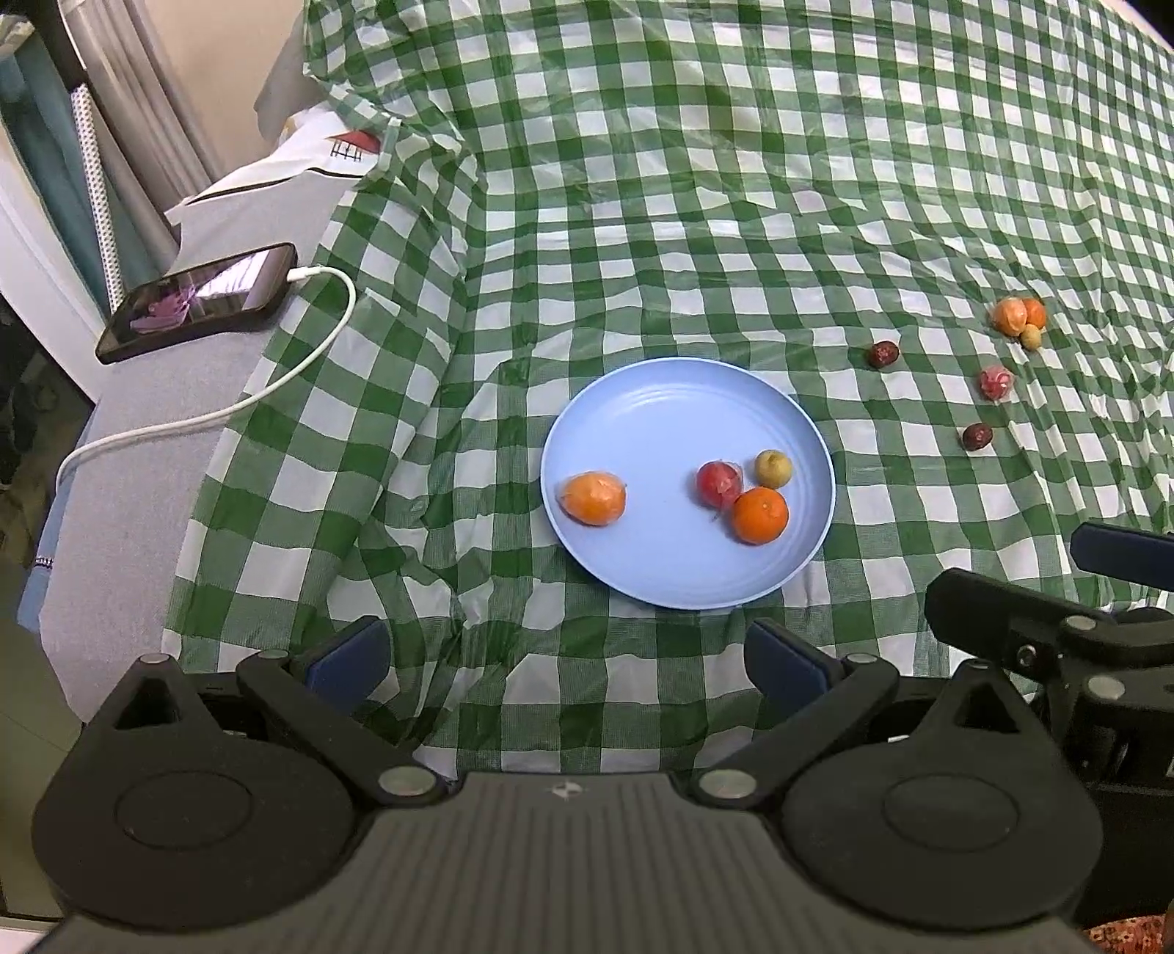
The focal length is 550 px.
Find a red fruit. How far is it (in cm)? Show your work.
Location: (719, 481)
Endpoints: (719, 461), (719, 509)
Span in the image = 509 - 461 = 48 px
Physical span ~ 3.2 cm
Depth = focal length * physical span / span in the image = 550 * 3.2 / 48 = 36.7 cm
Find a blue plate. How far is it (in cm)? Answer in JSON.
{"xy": [650, 422], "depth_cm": 39.8}
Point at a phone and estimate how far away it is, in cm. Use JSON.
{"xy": [234, 293], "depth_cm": 29.2}
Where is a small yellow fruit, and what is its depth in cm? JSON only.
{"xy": [772, 465], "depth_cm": 35.5}
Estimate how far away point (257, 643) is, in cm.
20.9
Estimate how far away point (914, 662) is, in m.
0.284
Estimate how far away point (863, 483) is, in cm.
36.0
